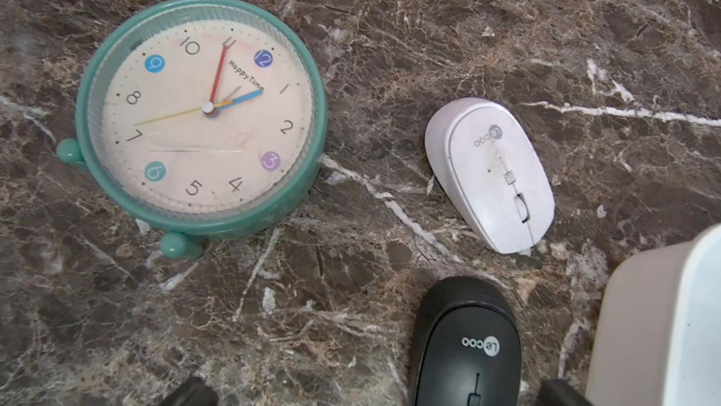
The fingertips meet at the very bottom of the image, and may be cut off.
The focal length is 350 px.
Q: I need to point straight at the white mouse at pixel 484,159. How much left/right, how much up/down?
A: right 6.4 centimeters and up 1.7 centimeters
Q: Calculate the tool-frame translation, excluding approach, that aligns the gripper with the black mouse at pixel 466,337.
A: right 4.7 centimeters and down 5.2 centimeters
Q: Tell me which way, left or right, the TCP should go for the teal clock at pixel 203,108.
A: left
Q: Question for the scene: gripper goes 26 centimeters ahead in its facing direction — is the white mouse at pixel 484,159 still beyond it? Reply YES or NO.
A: NO
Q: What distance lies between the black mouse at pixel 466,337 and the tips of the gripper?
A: 9.8 centimeters
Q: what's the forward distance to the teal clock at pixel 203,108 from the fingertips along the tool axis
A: 12.1 centimeters
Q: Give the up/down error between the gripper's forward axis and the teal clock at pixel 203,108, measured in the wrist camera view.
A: up 4.6 centimeters
